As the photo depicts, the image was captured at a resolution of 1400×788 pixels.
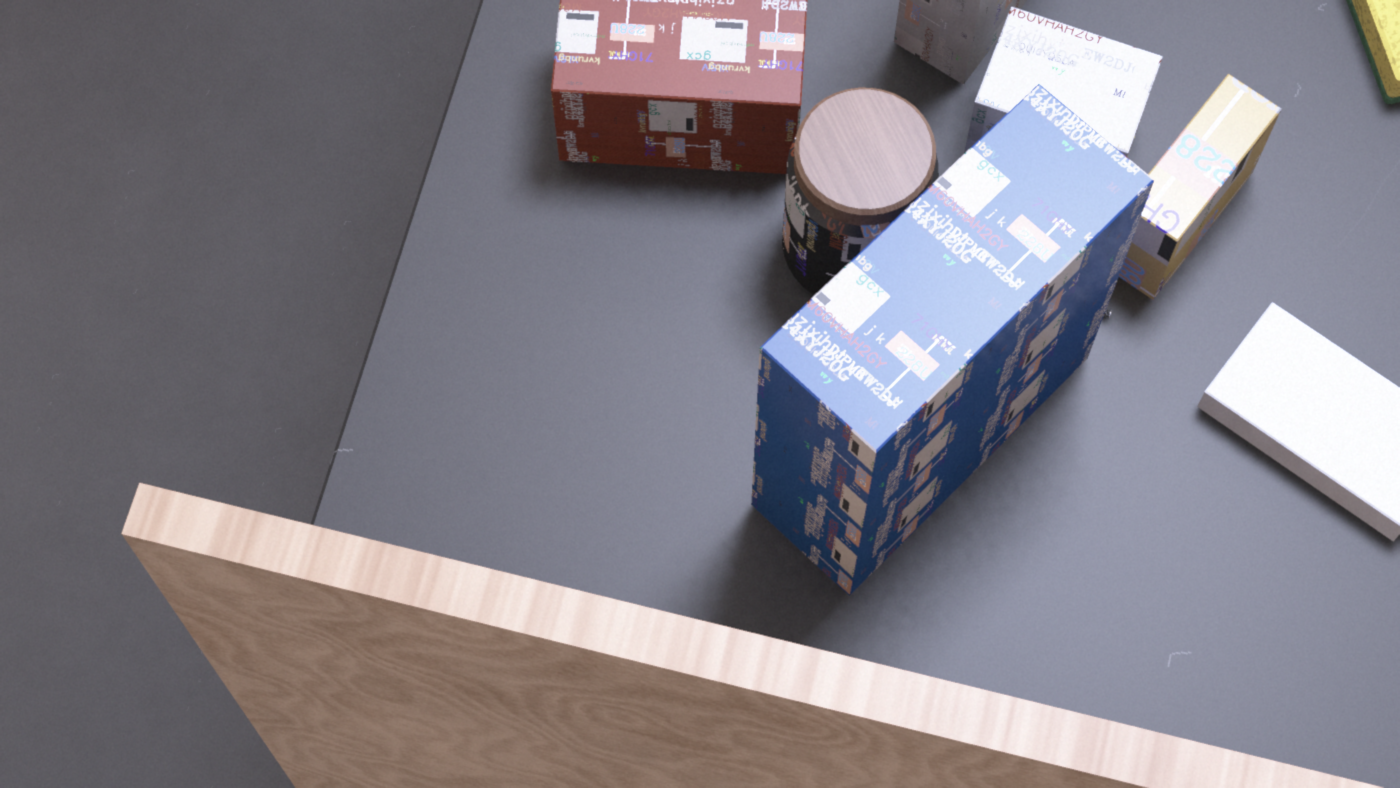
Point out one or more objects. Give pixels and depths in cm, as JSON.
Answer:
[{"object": "jar", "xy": [851, 178], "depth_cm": 111.2}]

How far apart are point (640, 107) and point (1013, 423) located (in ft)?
0.729

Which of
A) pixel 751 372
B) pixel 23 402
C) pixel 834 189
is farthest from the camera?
pixel 23 402

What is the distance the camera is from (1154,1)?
4.135ft

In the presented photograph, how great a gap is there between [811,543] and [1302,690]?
0.227 m

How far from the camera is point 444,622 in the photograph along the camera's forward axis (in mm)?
923

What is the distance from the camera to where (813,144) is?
111.8cm

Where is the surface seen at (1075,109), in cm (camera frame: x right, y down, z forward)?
(16.9, -12.8, 115.9)

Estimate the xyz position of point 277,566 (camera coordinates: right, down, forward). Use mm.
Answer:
(-151, 62, 918)

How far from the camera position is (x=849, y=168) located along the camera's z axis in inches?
43.84

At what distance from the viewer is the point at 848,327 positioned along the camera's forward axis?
99.1 centimetres

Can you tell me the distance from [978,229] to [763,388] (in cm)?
10.6

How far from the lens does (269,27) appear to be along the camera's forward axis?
2157mm

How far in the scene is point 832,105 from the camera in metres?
1.125

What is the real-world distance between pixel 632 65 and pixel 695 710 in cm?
34.4

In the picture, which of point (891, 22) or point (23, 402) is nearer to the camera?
point (891, 22)

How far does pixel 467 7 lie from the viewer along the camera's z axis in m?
2.163

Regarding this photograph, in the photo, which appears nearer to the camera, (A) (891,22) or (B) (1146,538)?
(B) (1146,538)
